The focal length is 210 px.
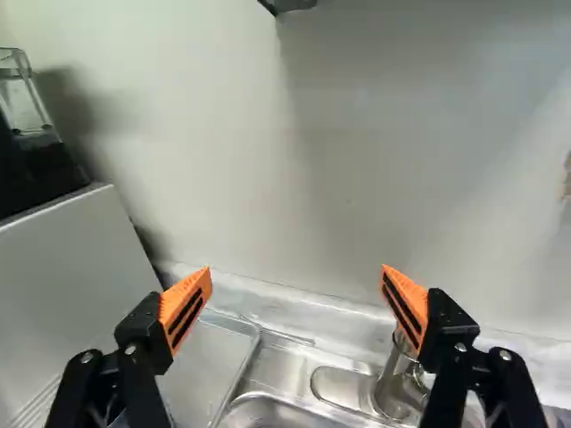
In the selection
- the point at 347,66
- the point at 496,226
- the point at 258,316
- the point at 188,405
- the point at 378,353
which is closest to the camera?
the point at 347,66

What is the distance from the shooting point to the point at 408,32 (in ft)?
0.69

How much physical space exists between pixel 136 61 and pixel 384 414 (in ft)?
2.13

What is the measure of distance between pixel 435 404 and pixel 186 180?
424mm

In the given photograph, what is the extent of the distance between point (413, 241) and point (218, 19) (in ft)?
1.28

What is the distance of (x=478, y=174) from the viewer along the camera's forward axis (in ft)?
0.82

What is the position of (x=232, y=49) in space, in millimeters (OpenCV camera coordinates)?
(-76, -217, 264)

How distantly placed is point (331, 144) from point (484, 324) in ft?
1.28

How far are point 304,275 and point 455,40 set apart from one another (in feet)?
1.24

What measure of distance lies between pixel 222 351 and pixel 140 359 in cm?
38.7

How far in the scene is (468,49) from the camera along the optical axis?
0.20 metres

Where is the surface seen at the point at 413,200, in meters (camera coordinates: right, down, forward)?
(0.163, -0.031, 0.288)

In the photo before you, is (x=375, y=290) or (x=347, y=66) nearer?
(x=347, y=66)

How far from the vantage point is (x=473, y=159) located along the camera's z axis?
245 millimetres

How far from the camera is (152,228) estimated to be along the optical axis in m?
0.49

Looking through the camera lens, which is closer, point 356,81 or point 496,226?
point 356,81

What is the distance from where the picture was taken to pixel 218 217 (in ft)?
1.35

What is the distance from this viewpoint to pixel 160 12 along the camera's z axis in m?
0.27

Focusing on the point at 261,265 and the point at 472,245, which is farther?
the point at 261,265

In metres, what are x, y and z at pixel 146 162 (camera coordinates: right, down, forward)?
(-0.275, -0.113, 0.399)

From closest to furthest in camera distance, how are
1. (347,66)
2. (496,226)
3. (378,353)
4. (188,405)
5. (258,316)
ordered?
(347,66) → (496,226) → (188,405) → (378,353) → (258,316)

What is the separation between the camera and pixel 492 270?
0.30 metres

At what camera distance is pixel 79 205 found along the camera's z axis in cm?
31.0
